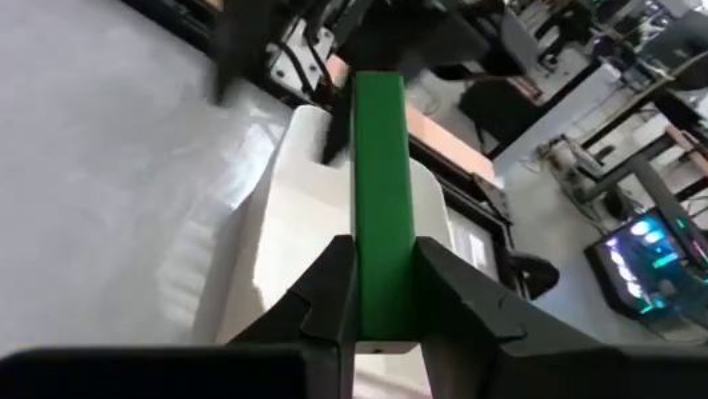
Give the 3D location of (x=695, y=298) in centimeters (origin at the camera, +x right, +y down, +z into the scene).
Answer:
(195.7, 56.6, 259.5)

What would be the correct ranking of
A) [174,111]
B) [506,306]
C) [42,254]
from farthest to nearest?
[174,111]
[42,254]
[506,306]

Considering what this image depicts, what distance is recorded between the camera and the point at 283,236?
341 mm

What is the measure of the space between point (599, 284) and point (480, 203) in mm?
2715

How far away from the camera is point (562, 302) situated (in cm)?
237.8

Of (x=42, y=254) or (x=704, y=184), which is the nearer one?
(x=42, y=254)

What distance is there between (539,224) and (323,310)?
3053mm

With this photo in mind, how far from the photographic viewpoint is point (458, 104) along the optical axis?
337.9 cm

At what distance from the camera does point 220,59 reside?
0.147m

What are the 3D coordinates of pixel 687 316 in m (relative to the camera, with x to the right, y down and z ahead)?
(2.090, 0.736, 2.839)

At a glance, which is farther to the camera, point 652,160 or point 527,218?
point 652,160

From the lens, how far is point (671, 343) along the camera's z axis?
2765 mm

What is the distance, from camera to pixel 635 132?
390.4 centimetres

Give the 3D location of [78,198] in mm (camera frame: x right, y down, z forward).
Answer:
(-173, -1, 262)

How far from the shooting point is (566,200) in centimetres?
343.9

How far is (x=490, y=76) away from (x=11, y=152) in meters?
0.282

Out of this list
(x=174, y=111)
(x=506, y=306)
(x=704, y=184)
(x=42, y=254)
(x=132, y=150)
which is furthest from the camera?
(x=704, y=184)

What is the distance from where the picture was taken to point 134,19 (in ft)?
1.329

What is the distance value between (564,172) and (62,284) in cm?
418.0

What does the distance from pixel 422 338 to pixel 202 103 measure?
13.79 inches

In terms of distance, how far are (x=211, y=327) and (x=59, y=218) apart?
11.1cm

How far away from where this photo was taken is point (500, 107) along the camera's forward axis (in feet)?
10.516
